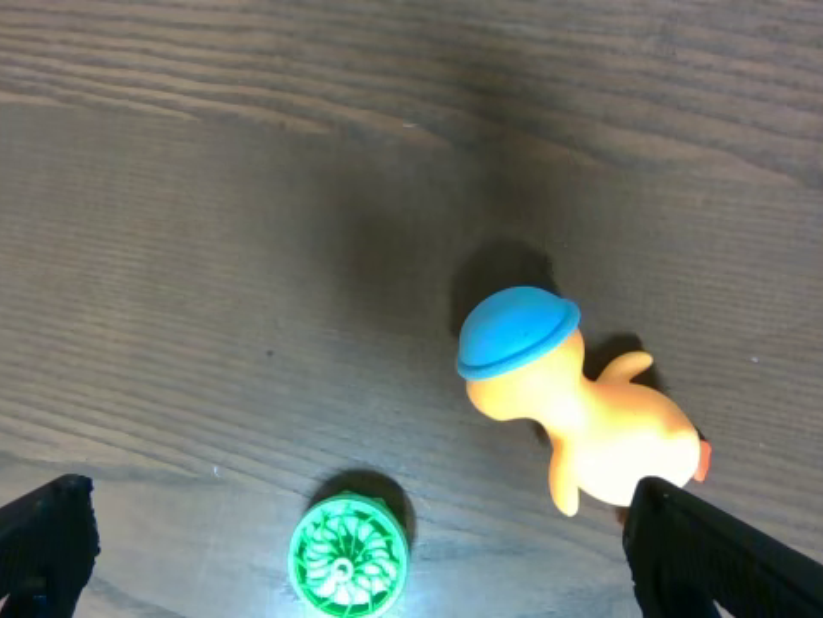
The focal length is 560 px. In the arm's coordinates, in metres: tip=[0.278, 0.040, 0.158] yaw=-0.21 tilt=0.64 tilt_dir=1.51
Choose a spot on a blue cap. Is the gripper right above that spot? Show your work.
Blue cap: pixel (522, 320)
Where the gripper would land: (390, 443)
Gap right in the picture ≈ 0.053 m
Gap up in the picture ≈ 0.050 m
Picture right, in the arm's axes = (cos(yaw), sin(yaw)) = (cos(-0.21), sin(-0.21)) = (0.978, -0.208)
Picture up, in the arm's axes = (-sin(yaw), cos(yaw)) = (0.208, 0.978)
Move = gap right × picture right + gap up × picture up = 0.053 × (0.978, -0.208) + 0.050 × (0.208, 0.978) = (0.062, 0.038) m
Target = tip + move = (0.278, 0.040) + (0.062, 0.038) = (0.340, 0.078) m
Length of the move = √(0.062² + 0.038²) = 0.073 m
Lined up (within 0.02 m)? 0.073 ≥ 0.02, so no
